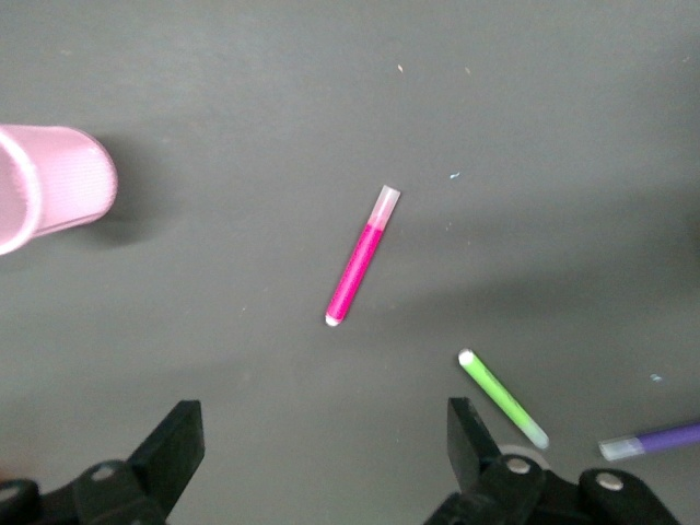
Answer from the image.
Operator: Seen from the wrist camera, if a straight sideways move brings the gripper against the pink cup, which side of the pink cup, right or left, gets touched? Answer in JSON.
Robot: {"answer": "right"}
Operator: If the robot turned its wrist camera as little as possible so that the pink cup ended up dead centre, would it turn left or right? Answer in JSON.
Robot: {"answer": "left"}
